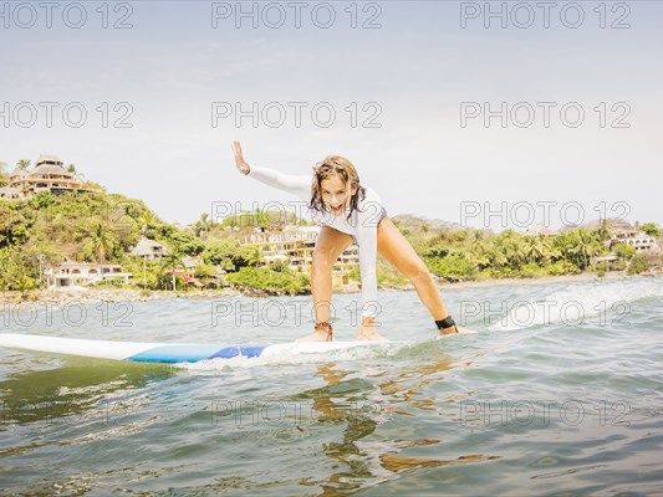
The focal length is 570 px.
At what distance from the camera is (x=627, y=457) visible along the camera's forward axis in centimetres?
253

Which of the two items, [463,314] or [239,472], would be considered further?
[463,314]

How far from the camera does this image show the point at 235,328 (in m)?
9.83

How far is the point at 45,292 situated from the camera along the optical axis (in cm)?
5593

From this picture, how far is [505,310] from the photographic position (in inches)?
414

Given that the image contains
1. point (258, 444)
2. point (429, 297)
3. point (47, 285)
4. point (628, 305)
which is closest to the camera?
point (258, 444)

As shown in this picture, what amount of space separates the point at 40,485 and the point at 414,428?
5.86 feet

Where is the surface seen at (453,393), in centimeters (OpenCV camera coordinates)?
(81, 96, 379)

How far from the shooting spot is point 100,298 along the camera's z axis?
5664cm

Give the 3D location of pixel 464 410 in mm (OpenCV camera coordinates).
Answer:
(778, 949, 3351)

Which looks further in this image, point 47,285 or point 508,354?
point 47,285

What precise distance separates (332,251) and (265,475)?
11.7ft

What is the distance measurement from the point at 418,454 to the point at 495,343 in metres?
3.40

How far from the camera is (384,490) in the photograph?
2.25 meters

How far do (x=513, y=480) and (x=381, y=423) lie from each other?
3.05ft

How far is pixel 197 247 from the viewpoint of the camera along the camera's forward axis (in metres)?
69.4

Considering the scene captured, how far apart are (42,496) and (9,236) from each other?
70177 mm

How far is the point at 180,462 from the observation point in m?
2.71

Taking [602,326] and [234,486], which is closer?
[234,486]

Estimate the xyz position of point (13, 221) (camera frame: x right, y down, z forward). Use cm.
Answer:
(-3558, -298, 6424)

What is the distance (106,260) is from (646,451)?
70392 mm

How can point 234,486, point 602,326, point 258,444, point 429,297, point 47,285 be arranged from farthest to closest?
1. point 47,285
2. point 602,326
3. point 429,297
4. point 258,444
5. point 234,486

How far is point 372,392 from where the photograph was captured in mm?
3901
